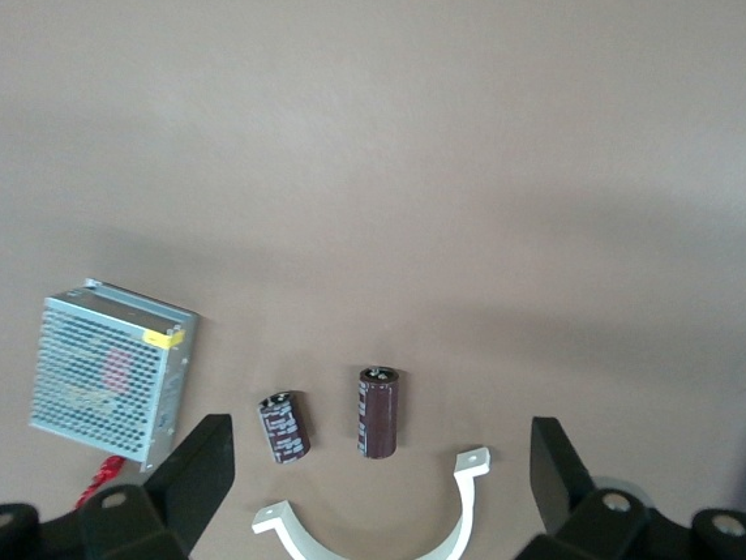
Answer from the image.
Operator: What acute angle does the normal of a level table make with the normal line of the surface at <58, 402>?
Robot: About 1°
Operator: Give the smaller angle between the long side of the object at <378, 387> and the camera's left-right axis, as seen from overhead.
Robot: About 90°
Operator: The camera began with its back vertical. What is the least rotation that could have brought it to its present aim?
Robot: About 73°
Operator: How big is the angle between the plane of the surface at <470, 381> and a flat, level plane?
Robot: About 0°
